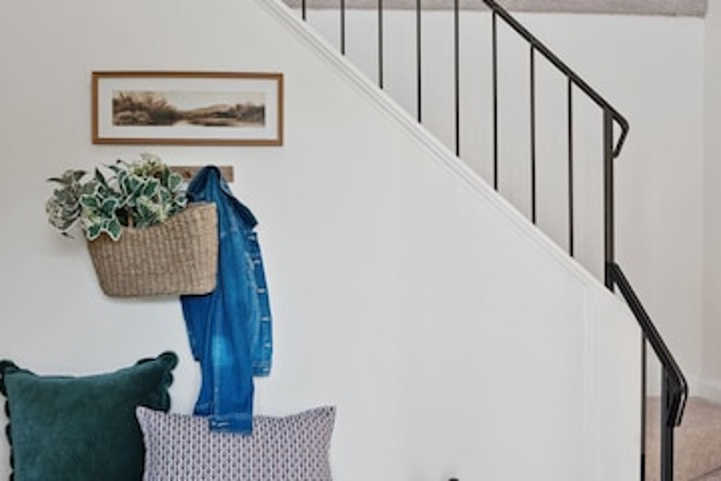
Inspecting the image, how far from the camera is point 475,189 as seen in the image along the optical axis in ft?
8.13

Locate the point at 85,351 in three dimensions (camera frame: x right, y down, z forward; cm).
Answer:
(-91, 37, 240)

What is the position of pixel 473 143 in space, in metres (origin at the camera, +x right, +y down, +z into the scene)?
(0.51, -0.43, 3.39)

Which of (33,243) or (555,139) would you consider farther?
(555,139)

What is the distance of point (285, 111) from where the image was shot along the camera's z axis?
2.50 metres

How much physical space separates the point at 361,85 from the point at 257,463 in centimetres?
126

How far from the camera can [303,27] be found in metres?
2.50

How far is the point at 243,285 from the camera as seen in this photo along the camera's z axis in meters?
2.35

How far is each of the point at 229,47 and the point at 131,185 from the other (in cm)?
63

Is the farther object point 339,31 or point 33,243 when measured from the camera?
point 339,31

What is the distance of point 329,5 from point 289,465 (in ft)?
6.67

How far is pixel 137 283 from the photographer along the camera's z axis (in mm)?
2269

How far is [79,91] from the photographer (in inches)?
97.5

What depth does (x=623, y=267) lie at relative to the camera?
340cm

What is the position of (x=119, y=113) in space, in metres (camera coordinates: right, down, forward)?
(-0.80, -0.42, 2.47)

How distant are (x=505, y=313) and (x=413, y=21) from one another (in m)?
1.49

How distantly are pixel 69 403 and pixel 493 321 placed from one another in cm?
137

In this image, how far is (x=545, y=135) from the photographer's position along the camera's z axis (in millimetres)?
3417

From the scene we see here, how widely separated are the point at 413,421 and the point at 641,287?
1.53m

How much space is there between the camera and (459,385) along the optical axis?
243 cm

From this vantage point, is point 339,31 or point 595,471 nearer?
point 595,471
